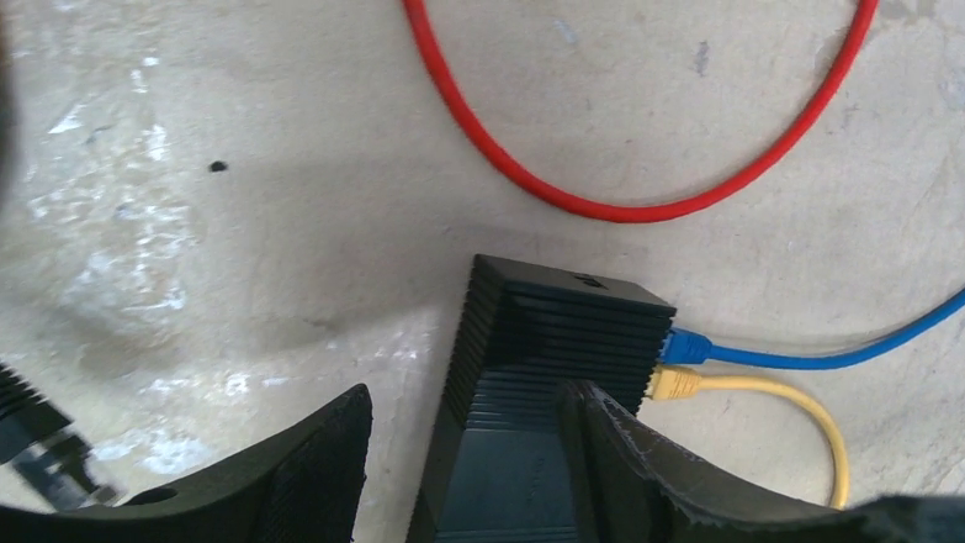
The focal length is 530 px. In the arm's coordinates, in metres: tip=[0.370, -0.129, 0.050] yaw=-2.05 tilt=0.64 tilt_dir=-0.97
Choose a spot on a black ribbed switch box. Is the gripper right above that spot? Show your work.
Black ribbed switch box: at (558, 326)
Going straight down, the gripper lands at: (450, 352)
Offset right in the image: about 0.030 m
Offset up in the image: about 0.011 m
Image right, in the arm's axes = (cos(yaw), sin(yaw)) = (cos(-2.05), sin(-2.05)) = (-0.461, -0.887)
Image up, in the arm's axes = (-sin(yaw), cos(yaw)) = (0.887, -0.461)
Move = offset right * image right + offset up * image up = 0.030 * (-0.461, -0.887) + 0.011 * (0.887, -0.461) = (-0.004, -0.032) m
Goal = tip + move = (0.370, -0.129) + (-0.004, -0.032) = (0.366, -0.161) m
Distance to move = sqrt((-0.004)^2 + (-0.032)^2) = 0.032 m
Lined up (within 0.02 m)? 0.032 >= 0.02, so no
